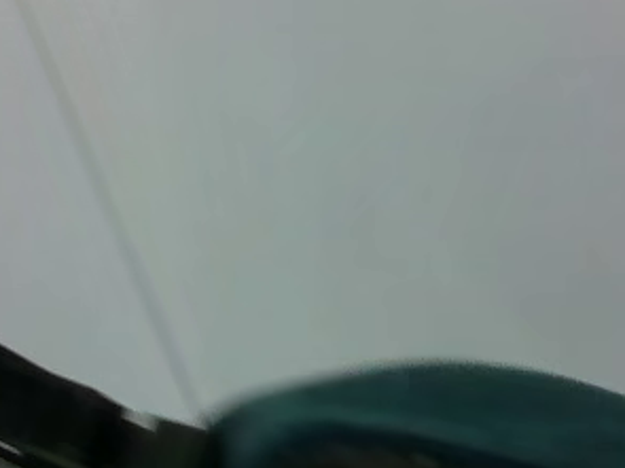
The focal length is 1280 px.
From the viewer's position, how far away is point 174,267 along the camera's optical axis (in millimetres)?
668

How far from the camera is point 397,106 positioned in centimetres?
52.6

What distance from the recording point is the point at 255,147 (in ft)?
1.95

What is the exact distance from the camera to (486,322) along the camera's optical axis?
1.723 ft

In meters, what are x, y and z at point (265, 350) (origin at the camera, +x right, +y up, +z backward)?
(-0.023, -0.058, -0.634)

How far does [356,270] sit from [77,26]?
20.7cm

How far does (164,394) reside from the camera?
2.327ft

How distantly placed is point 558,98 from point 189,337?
27.8cm

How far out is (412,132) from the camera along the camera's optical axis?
525 millimetres

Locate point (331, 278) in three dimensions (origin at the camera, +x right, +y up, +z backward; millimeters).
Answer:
(9, -20, -585)

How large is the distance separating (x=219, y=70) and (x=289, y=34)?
0.05 meters

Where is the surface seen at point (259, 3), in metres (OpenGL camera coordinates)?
(-0.023, 0.099, -0.564)

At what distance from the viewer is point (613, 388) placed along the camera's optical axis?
1.615 feet

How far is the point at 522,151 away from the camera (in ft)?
1.60

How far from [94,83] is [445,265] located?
0.773ft

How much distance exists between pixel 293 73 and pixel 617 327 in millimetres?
180

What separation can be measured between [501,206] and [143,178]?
229mm

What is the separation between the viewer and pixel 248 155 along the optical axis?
0.60 metres
